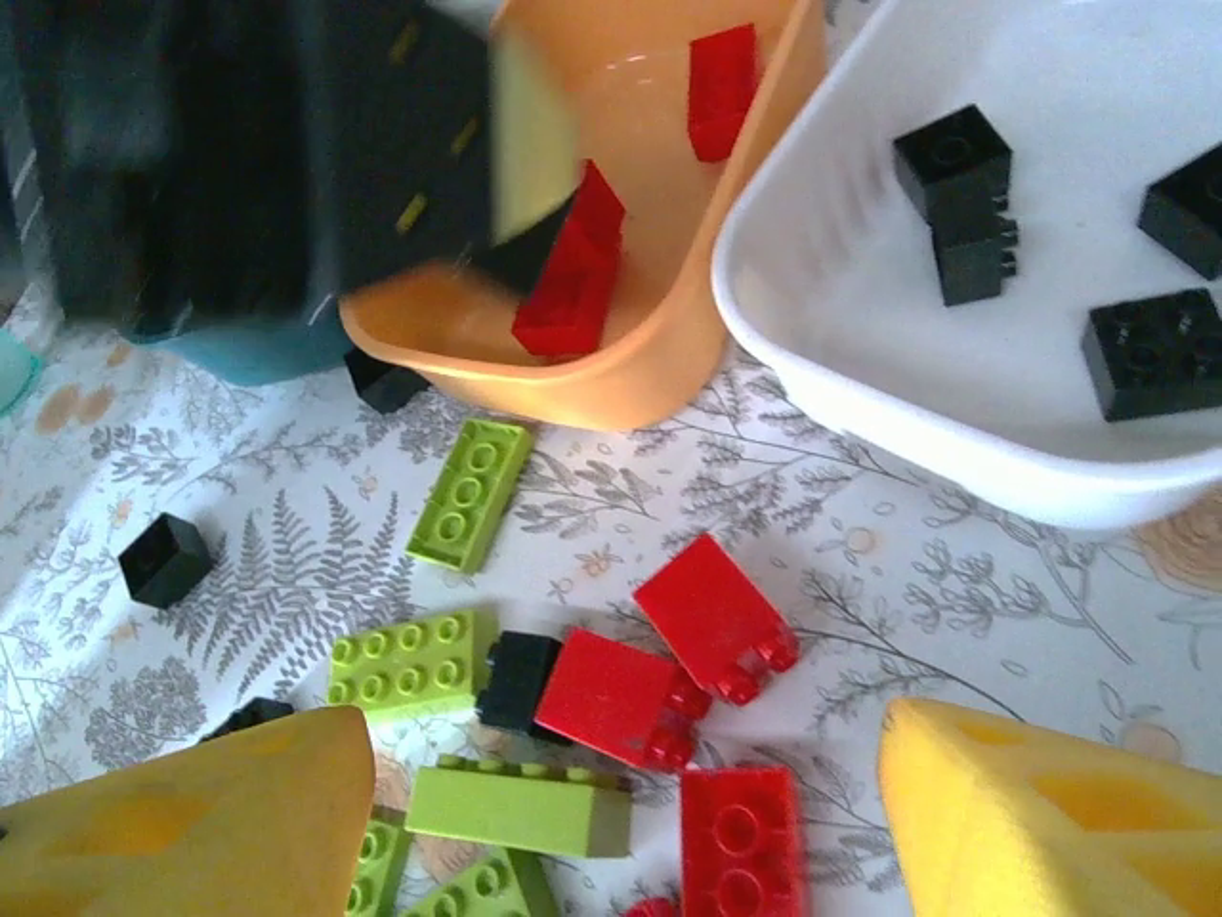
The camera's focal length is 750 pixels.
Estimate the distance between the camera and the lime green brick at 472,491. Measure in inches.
The distance from the camera to the lime green brick at 472,491 is 12.3 inches.
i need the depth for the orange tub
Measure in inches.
The distance from the camera to the orange tub is 13.9 inches.
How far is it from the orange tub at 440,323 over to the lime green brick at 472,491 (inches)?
The lime green brick at 472,491 lies at a distance from the orange tub at 440,323 of about 3.6 inches.
